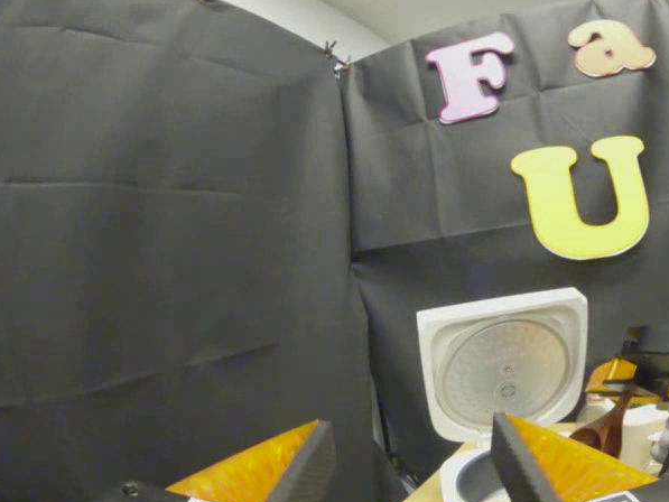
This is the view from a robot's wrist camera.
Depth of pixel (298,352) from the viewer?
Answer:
Around 0.90 m.
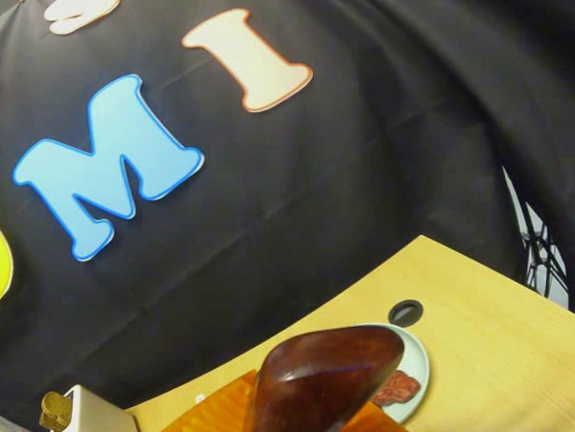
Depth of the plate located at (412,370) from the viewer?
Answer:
Around 0.30 m.
